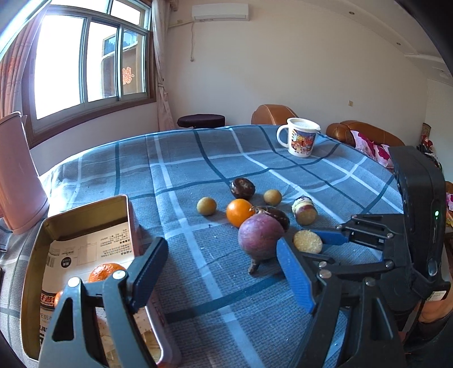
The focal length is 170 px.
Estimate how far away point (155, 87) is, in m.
1.908
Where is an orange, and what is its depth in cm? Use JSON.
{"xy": [238, 212], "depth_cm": 21.4}
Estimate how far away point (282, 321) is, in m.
0.116
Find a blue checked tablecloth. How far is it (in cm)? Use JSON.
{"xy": [181, 175], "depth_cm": 33.0}
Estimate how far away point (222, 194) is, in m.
0.289
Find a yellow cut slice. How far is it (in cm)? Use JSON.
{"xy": [307, 241], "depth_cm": 15.9}
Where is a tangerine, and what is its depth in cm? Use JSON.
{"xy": [105, 270], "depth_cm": 11.6}
